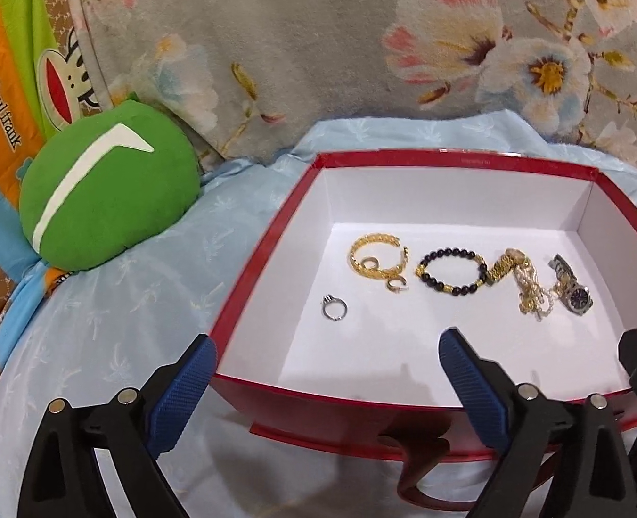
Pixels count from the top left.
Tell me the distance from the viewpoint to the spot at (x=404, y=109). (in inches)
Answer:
15.4 in
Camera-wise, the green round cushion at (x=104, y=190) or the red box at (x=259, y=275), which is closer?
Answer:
The red box
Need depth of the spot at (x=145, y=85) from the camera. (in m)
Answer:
0.391 m
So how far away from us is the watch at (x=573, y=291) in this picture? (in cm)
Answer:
18.6 cm
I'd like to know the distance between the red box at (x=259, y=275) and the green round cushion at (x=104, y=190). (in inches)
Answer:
14.0 in
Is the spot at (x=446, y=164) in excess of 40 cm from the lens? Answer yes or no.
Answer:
No
